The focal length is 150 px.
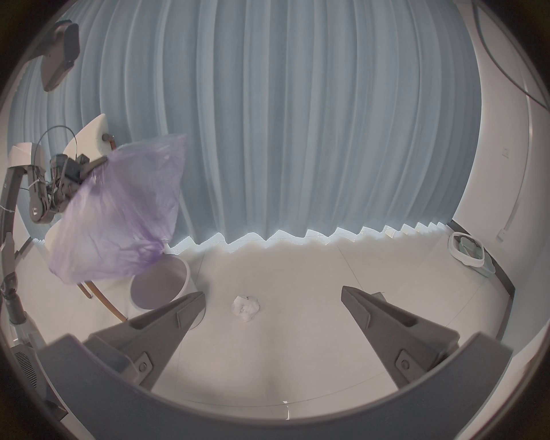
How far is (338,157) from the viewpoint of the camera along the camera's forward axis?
25.63 inches

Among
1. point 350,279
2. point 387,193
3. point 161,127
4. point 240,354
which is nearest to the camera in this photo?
point 240,354

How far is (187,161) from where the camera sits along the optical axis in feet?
1.93

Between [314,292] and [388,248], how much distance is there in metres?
0.58

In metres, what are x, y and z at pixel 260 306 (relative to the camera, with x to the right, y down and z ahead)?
(-0.052, 0.353, 0.550)

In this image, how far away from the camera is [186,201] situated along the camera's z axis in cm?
65.6

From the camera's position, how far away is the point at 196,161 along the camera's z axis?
621mm

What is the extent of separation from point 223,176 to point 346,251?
757 millimetres

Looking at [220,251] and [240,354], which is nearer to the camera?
[240,354]

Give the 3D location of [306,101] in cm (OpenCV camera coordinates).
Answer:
(13.5, -48.8, 50.7)

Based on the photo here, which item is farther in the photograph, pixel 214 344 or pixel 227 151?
pixel 227 151

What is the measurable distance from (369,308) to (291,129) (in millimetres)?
703

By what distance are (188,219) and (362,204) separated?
973 millimetres

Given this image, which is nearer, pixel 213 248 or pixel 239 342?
pixel 239 342

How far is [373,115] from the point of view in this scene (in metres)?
0.53

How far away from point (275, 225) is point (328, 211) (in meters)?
0.31

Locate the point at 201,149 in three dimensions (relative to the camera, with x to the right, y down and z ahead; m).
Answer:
(-0.339, -0.329, 0.619)

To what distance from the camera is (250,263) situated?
2.440 feet

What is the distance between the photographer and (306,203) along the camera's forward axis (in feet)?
2.44

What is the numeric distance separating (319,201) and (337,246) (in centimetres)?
28.9

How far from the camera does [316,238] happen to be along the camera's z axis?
0.90m

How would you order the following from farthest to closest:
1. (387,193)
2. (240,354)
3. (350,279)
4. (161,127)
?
(387,193) > (350,279) > (161,127) > (240,354)

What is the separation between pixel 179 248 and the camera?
809mm
